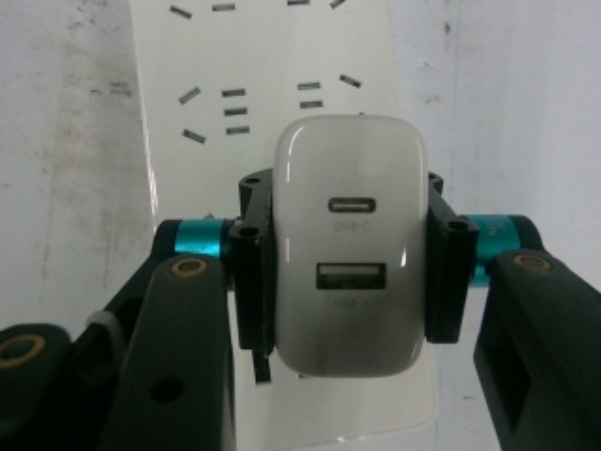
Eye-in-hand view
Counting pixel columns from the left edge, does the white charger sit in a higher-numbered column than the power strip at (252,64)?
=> yes
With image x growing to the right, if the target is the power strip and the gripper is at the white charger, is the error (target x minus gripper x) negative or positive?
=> negative
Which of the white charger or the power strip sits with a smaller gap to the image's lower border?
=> the white charger
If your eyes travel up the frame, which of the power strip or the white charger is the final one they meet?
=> the power strip
